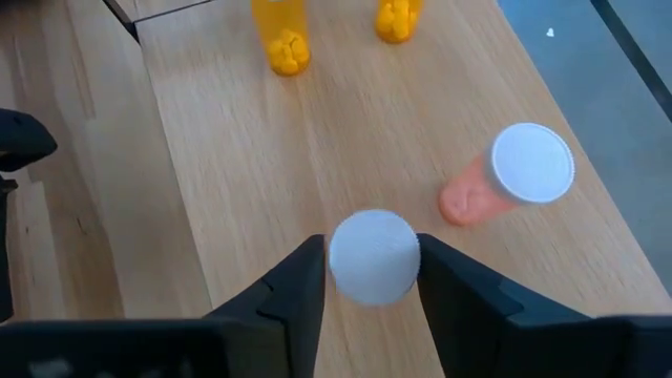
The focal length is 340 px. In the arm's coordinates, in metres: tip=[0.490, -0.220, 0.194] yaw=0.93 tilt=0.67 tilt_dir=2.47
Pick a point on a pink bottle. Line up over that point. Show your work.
Pink bottle: pixel (519, 174)
Spot straight below the gripper: (376, 247)
Error right in the image ≈ 0.042 m
Error up in the image ≈ 0.020 m
Image right, in the arm's axes = (cos(yaw), sin(yaw)) = (cos(0.93), sin(0.93)) = (0.598, 0.802)
Image up, in the arm's axes = (-sin(yaw), cos(yaw)) = (-0.802, 0.598)
Move = error right × image right + error up × image up = 0.042 × (0.598, 0.802) + 0.020 × (-0.802, 0.598) = (0.009, 0.046) m
New position = tip + move = (0.490, -0.220) + (0.009, 0.046) = (0.499, -0.174) m
Distance to move = √(0.009² + 0.046²) = 0.047 m
Lined up before the move (within 0.02 m)? 0.047 ≥ 0.02, so no
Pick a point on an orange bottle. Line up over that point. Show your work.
Orange bottle: pixel (284, 32)
Spot straight below the gripper: (376, 247)
Error right in the image ≈ -0.038 m
Error up in the image ≈ 0.103 m
Image right, in the arm's axes = (cos(yaw), sin(yaw)) = (cos(0.93), sin(0.93)) = (0.598, 0.802)
Image up, in the arm's axes = (-sin(yaw), cos(yaw)) = (-0.802, 0.598)
Move = error right × image right + error up × image up = -0.038 × (0.598, 0.802) + 0.103 × (-0.802, 0.598) = (-0.105, 0.031) m
New position = tip + move = (0.490, -0.220) + (-0.105, 0.031) = (0.385, -0.189) m
Distance to move = √((-0.105)² + 0.031²) = 0.109 m
Lined up before the move (within 0.02 m)? 0.109 ≥ 0.02, so no
